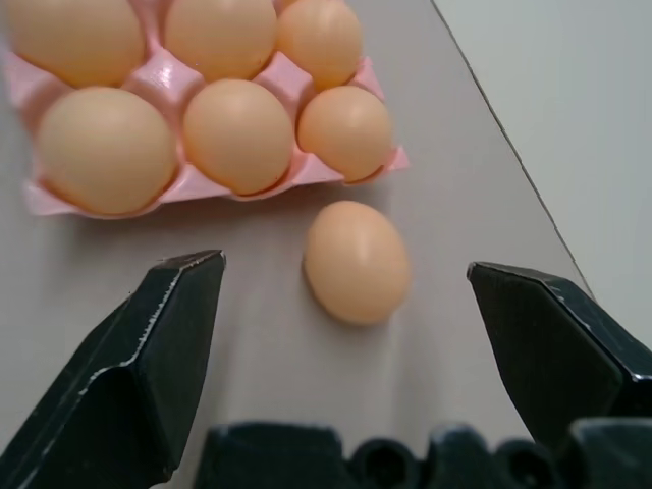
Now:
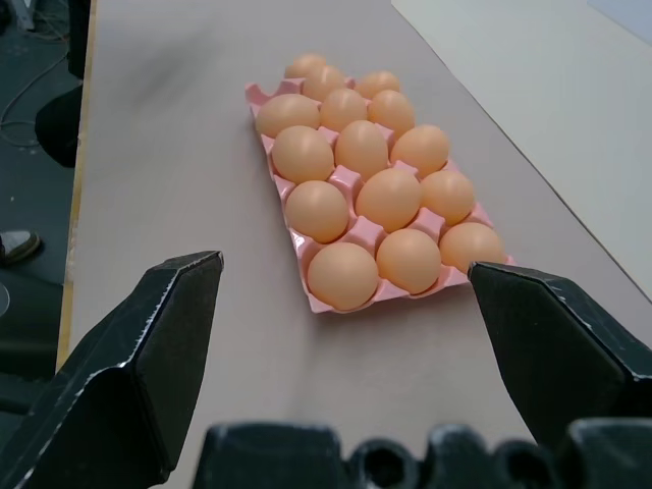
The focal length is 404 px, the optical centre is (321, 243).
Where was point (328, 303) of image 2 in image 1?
[69, 199]
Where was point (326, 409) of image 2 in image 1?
hidden
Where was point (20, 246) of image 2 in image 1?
out of view
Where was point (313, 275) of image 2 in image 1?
[44, 143]
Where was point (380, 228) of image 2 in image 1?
[196, 76]
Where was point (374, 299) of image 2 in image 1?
[164, 197]
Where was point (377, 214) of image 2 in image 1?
[192, 49]
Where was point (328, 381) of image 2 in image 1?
[74, 339]
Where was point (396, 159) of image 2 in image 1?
out of view
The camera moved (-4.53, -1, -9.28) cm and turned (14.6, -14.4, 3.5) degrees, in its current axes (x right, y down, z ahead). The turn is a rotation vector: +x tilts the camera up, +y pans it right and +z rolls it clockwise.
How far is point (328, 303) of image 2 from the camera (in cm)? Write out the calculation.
In image 1: (69, 199)
Lens distortion: small
With the camera's turn undone = (69, 199) rotated by (-14.6, 14.4, -3.5) degrees = (193, 313)
Shift in x = 193 - 328 = -135 px
Pixels from centre = 193 - 321 = -128 px
Depth = (focal length × move right - pixels from centre × move ahead) / shift = (404 × (-4.53) - (-128) × (-9.28)) / (-135) = (-1830.12 - 1187.84) / (-135) = -3017.96 / (-135) = 22.4 cm
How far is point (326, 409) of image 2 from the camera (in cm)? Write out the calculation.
In image 1: hidden, so can't triangulate
Depth ≈ 20.8 cm
